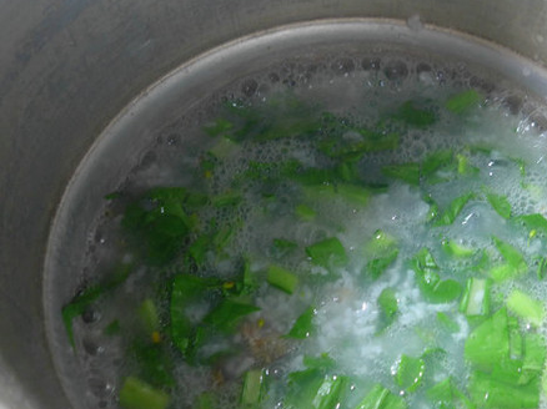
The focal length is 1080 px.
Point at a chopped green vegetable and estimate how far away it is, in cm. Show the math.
Position in the image: (502, 393)
Endpoints: (468, 388), (537, 399)
Size in the image = √((537 − 468)² + (399 − 388)²) = 70 px
Physical size ≈ 2.1 cm
Depth = focal length × physical size ÷ size in the image = 1080 × 2.1 ÷ 70 = 32.4 cm
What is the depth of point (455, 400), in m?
0.33
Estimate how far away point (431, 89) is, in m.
0.39
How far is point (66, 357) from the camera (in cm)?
33.5
